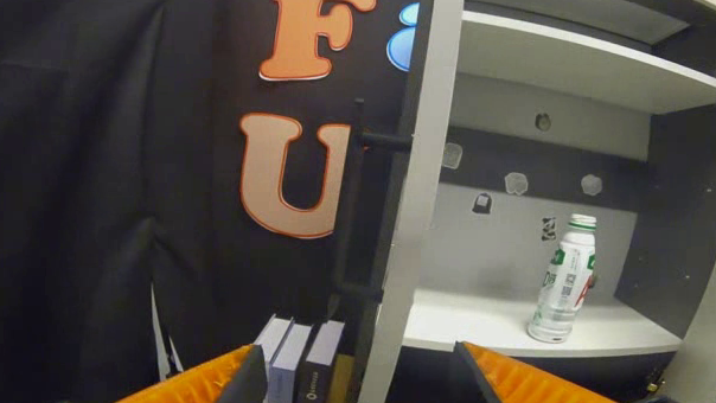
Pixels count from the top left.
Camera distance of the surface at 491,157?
About 66.1 centimetres.
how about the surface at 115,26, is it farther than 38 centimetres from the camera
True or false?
True.
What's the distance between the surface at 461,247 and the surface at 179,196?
About 65.7 centimetres.
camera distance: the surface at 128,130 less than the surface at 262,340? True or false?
False.
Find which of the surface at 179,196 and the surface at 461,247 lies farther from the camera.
The surface at 179,196.
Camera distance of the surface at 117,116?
About 70.3 centimetres.
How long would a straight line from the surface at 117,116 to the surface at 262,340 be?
About 62.6 centimetres.
